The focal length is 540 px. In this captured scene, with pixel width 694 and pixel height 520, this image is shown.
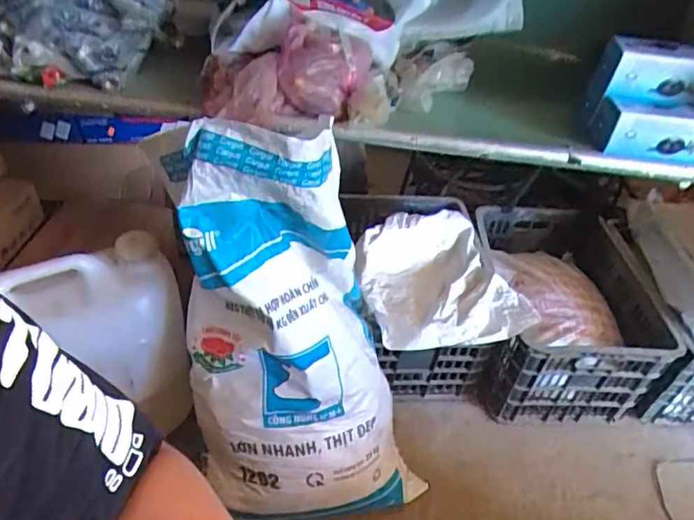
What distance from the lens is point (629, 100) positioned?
905 mm

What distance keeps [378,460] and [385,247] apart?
417mm

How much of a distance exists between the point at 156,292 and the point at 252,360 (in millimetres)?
213

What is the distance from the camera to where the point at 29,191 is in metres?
1.264

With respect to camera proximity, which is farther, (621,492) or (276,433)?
(621,492)

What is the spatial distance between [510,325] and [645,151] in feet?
1.252

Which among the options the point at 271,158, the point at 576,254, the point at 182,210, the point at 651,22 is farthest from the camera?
the point at 576,254

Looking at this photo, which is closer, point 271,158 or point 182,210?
point 271,158

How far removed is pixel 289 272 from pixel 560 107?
0.743 metres

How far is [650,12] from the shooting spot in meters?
1.099

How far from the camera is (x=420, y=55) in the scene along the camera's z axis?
1033mm

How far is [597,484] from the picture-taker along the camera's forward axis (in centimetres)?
118.3

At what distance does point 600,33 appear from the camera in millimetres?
1063

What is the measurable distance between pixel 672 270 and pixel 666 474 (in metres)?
0.449

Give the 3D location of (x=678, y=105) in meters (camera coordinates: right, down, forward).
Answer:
(0.554, -0.258, 0.914)

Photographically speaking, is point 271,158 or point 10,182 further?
point 10,182

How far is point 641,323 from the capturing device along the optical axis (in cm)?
133.6

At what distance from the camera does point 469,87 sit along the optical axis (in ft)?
3.473

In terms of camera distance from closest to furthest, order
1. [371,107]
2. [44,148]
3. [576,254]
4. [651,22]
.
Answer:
[371,107]
[651,22]
[44,148]
[576,254]

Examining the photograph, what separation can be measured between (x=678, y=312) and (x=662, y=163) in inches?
17.68

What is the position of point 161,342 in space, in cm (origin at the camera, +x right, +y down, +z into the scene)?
(-31.8, 14.1, 91.9)

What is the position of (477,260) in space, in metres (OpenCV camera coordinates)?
(0.278, 0.001, 1.162)

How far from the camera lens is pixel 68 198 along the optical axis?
127.2 centimetres
